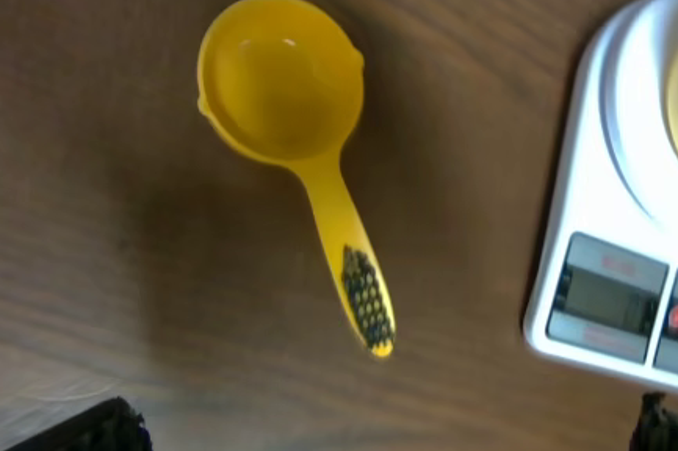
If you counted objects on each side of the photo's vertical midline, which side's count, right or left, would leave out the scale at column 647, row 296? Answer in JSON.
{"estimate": "left"}
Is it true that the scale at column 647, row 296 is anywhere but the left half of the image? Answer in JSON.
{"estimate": "yes"}
